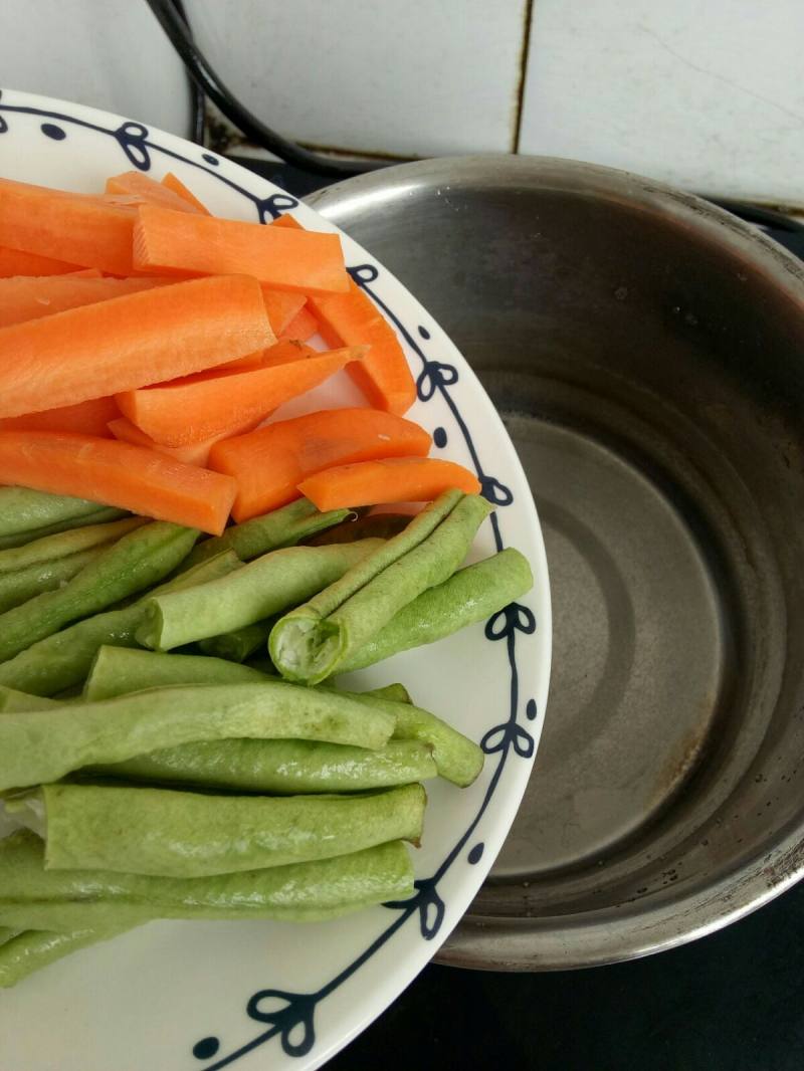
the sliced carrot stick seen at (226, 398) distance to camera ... 0.23m
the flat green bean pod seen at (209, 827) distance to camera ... 0.19m
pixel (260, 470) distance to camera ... 0.23m
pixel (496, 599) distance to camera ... 0.23m
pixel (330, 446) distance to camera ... 0.24m
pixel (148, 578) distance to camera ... 0.22m
